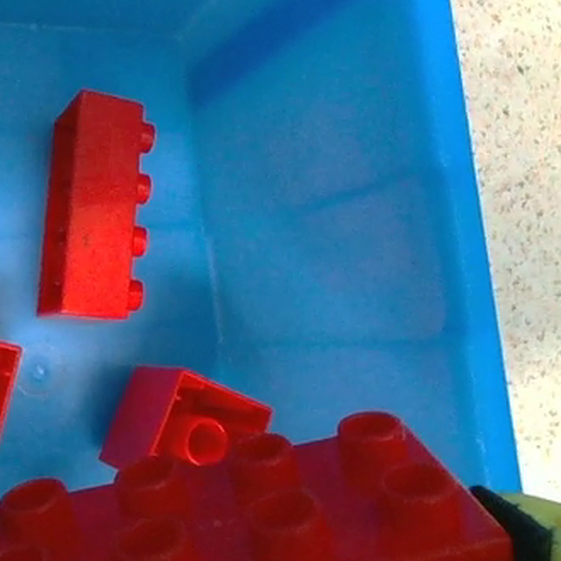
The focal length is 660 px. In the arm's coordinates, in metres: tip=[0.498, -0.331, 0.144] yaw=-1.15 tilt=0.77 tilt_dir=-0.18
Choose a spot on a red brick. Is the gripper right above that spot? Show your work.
Red brick: pixel (235, 544)
Spot straight below the gripper: (226, 524)
Error right in the picture ≈ -0.005 m
Error up in the picture ≈ 0.000 m
Picture right, in the arm's axes = (cos(yaw), sin(yaw)) = (cos(-1.15), sin(-1.15)) = (0.408, -0.913)
Picture up, in the arm's axes = (-sin(yaw), cos(yaw)) = (0.913, 0.408)
Move = error right · picture right + error up · picture up = -0.005 · (0.408, -0.913) + 0.000 · (0.913, 0.408) = (-0.002, 0.005) m
Target = tip + move = (0.498, -0.331) + (-0.002, 0.005) = (0.496, -0.326) m
Distance to move = √((-0.002)² + 0.005²) = 0.005 m
Lined up (within 0.02 m)? 0.005 < 0.02, so yes
